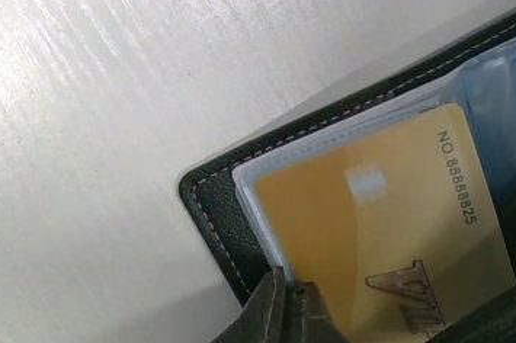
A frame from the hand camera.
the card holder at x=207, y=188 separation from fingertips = 4 centimetres
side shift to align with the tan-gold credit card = right by 2 centimetres
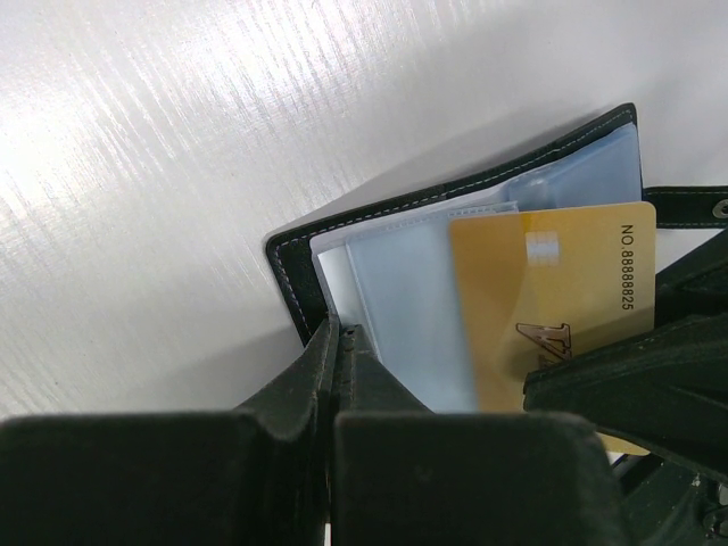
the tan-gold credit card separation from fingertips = 7 centimetres
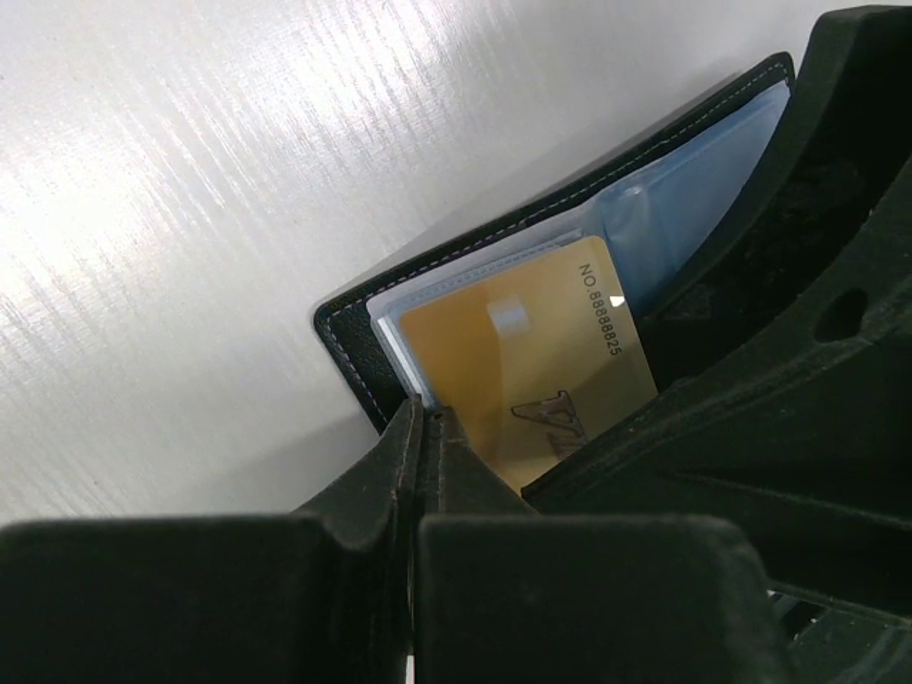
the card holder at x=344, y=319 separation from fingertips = 4 centimetres
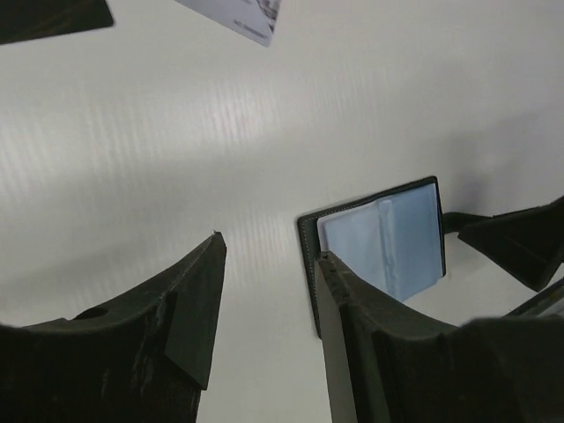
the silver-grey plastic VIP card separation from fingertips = 17 centimetres
